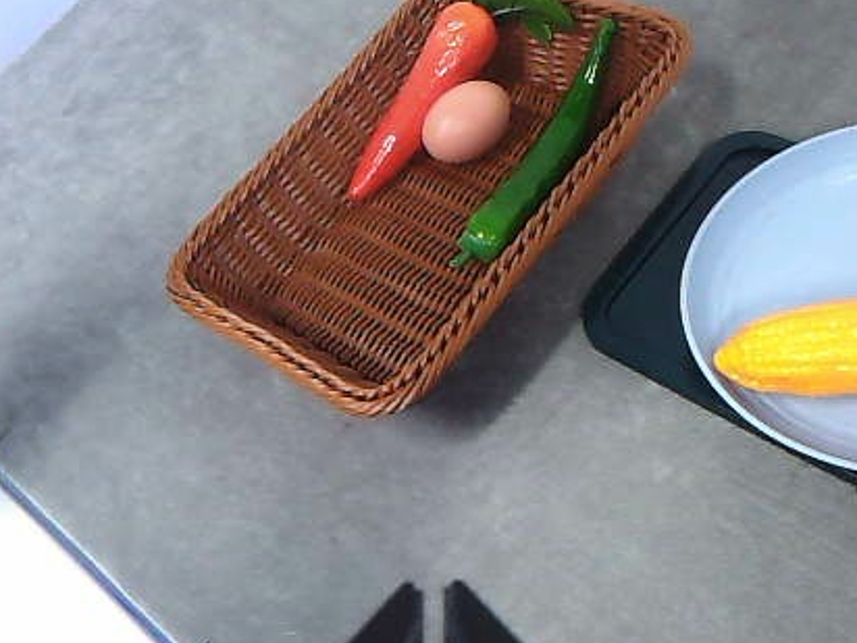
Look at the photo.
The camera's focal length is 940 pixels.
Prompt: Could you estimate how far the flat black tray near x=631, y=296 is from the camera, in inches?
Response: It's about 19.9in away.

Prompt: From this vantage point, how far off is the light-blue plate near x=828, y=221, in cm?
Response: 48.3cm, roughly.

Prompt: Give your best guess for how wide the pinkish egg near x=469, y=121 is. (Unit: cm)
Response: About 5.1cm, judging by the image.

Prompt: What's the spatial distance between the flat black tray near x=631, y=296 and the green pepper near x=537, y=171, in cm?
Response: It's about 8.8cm.

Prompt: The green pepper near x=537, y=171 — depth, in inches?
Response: 20.5in or so.

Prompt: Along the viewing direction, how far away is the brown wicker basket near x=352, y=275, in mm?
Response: Roughly 562mm.

